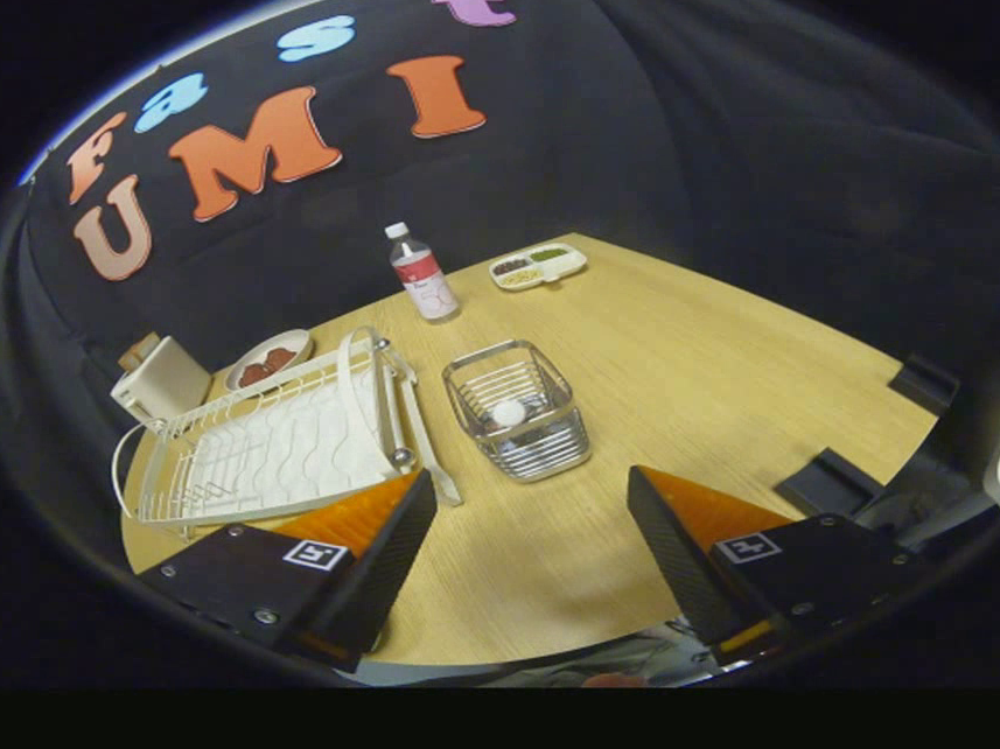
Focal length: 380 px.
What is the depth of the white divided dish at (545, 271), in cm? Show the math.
Physical size ≈ 16.3 cm
Edges: (491, 277), (583, 254)
Apparent size = sqrt((583 - 491)^2 + (277 - 254)^2) = 95 px
Distance = focal length * physical size / apparent size = 380 * 16.3 / 95 = 65.2 cm
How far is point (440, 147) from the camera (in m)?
0.64
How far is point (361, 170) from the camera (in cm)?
62.2
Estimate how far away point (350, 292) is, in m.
0.75
